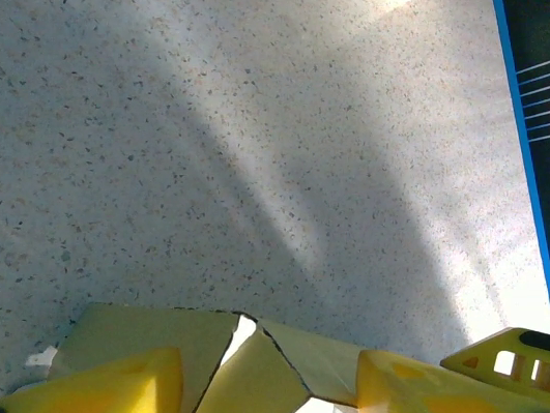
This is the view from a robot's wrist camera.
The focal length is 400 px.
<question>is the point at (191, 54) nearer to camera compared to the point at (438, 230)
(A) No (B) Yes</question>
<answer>(B) Yes</answer>
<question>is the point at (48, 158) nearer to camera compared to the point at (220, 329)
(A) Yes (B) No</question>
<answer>(B) No</answer>
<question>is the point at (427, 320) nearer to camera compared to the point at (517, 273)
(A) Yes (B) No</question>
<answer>(A) Yes</answer>
